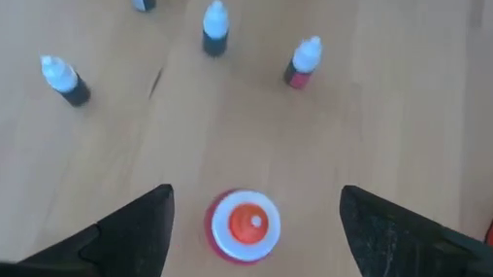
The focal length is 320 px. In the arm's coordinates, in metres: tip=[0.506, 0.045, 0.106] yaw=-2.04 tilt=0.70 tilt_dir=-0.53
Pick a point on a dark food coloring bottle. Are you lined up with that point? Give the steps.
Dark food coloring bottle: at (307, 56)
Where the gripper would land if lowered vertically: (234, 236)
Gap right in the picture ~ 0.046 m
Gap up in the picture ~ 0.114 m
Picture right, in the arm's axes = (cos(yaw), sin(yaw)) = (cos(-2.04), sin(-2.04)) = (-0.452, -0.892)
Picture up, in the arm's axes = (-sin(yaw), cos(yaw)) = (0.892, -0.452)
Move = gap right * picture right + gap up * picture up = 0.046 * (-0.452, -0.892) + 0.114 * (0.892, -0.452) = (0.081, -0.093) m
New position = tip + move = (0.506, 0.045) + (0.081, -0.093) = (0.587, -0.048) m
Length of the move = sqrt(0.081**2 + (-0.093)**2) = 0.123 m
Lined up (within 0.02 m)? 0.123 >= 0.02, so no
